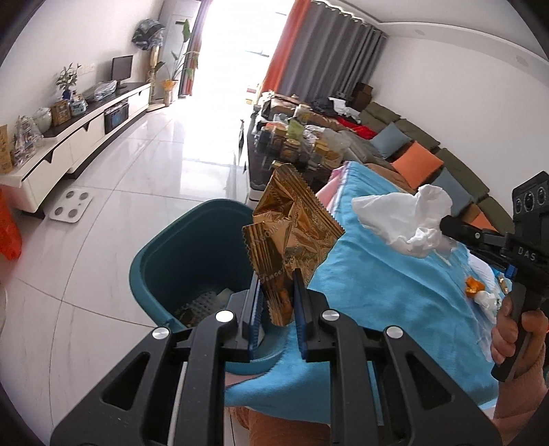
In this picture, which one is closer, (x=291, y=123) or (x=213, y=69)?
(x=291, y=123)

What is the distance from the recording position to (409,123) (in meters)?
1.80

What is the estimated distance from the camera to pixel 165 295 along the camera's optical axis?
0.23m

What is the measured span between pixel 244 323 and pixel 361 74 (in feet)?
12.21

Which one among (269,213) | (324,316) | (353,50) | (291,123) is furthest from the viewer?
(353,50)

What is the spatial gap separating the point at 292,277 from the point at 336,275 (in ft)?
0.29

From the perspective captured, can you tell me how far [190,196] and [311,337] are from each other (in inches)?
49.14

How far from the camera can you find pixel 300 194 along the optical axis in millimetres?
132

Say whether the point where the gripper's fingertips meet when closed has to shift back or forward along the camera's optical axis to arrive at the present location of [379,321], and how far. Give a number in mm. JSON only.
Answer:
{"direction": "forward", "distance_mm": 22}

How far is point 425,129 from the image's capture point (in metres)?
1.72

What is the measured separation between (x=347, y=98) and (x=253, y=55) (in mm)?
1627

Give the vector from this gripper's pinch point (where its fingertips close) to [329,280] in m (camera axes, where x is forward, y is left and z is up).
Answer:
(0.047, -0.046, -0.017)

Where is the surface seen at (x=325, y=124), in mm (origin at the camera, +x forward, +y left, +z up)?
(2025, -508, 1024)

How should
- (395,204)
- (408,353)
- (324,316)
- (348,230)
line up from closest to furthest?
(408,353)
(324,316)
(395,204)
(348,230)

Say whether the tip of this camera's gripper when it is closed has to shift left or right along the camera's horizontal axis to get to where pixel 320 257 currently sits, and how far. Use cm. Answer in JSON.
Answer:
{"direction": "right", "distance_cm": 2.7}

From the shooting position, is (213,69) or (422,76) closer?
(422,76)

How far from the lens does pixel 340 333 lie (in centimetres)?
6.7

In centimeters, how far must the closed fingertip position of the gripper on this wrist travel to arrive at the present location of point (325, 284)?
6.3

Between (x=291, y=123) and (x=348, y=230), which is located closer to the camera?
(x=348, y=230)

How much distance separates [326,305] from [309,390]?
0.07 meters

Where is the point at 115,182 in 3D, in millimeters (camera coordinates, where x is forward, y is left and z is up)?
(1036, 1027, 253)

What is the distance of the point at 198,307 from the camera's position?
0.965 feet

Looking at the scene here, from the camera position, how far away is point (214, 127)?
2027 mm

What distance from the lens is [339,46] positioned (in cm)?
226.8

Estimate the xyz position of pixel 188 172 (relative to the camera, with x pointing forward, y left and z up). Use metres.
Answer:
(1.342, 0.614, 0.339)

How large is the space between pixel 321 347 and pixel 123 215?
1.18 meters

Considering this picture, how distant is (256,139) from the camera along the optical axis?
115.4cm
